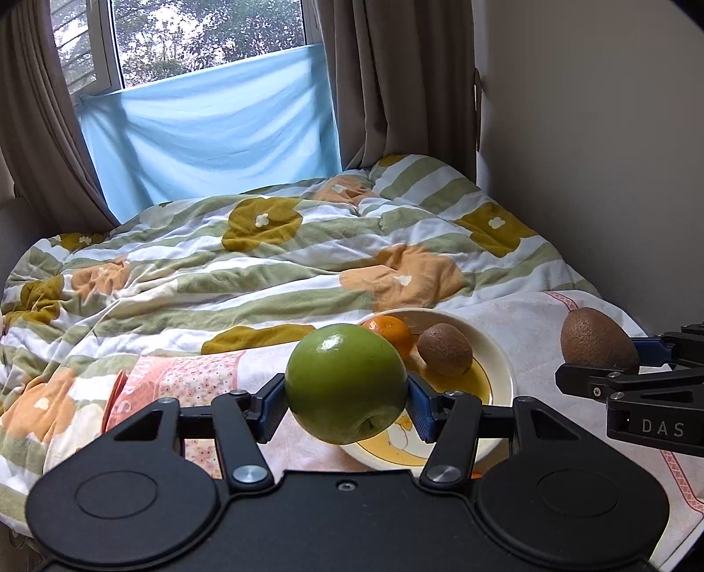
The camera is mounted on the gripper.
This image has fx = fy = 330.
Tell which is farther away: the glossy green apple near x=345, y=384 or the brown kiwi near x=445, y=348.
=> brown kiwi
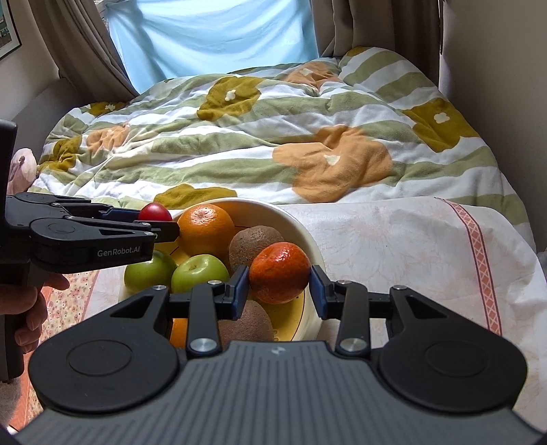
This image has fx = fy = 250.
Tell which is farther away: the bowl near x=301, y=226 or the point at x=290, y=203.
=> point at x=290, y=203
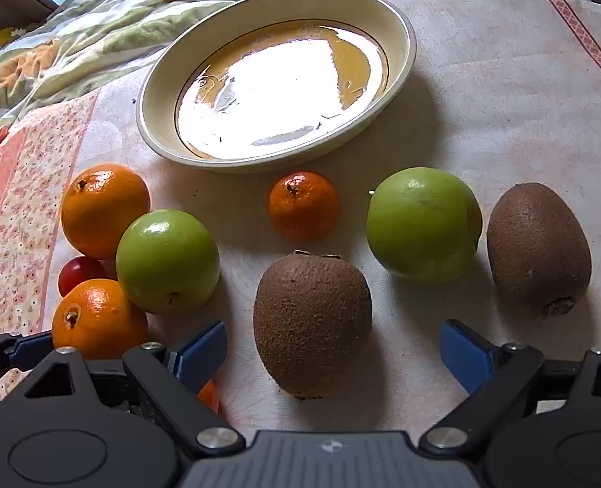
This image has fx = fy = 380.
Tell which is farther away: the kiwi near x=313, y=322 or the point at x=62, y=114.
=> point at x=62, y=114
